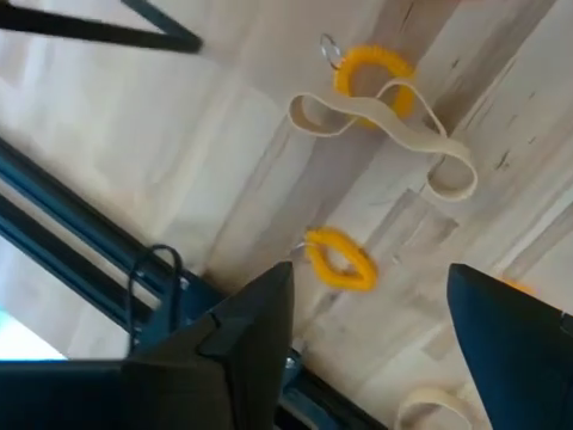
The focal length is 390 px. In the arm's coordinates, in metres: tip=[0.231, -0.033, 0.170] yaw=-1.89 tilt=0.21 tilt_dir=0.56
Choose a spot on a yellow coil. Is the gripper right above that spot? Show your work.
Yellow coil: at (368, 73)
Spot straight below the gripper: (388, 194)
Gap right in the picture ≈ -0.015 m
Gap up in the picture ≈ 0.080 m
Picture right, in the arm's axes = (cos(yaw), sin(yaw)) = (cos(-1.89), sin(-1.89)) = (-0.314, -0.949)
Picture up, in the arm's axes = (-sin(yaw), cos(yaw)) = (0.949, -0.314)
Move = gap right * picture right + gap up * picture up = -0.015 * (-0.314, -0.949) + 0.080 * (0.949, -0.314) = (0.081, -0.011) m
Target = tip + move = (0.231, -0.033) + (0.081, -0.011) = (0.312, -0.044) m
Distance to move = sqrt(0.081^2 + (-0.011)^2) = 0.082 m
Lined up (within 0.02 m)? 0.082 >= 0.02, so no
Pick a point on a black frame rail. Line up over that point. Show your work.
Black frame rail: at (152, 281)
Spot straight below the gripper: (388, 194)
Gap right in the picture ≈ -0.200 m
Gap up in the picture ≈ -0.082 m
Picture right, in the arm's axes = (cos(yaw), sin(yaw)) = (cos(-1.89), sin(-1.89)) = (-0.314, -0.949)
Picture up, in the arm's axes = (-sin(yaw), cos(yaw)) = (0.949, -0.314)
Move = gap right * picture right + gap up * picture up = -0.200 * (-0.314, -0.949) + (-0.082) * (0.949, -0.314) = (-0.015, 0.216) m
Target = tip + move = (0.231, -0.033) + (-0.015, 0.216) = (0.216, 0.183) m
Distance to move = sqrt((-0.015)^2 + 0.216^2) = 0.217 m
Already lined up (within 0.02 m)? 0.217 >= 0.02, so no
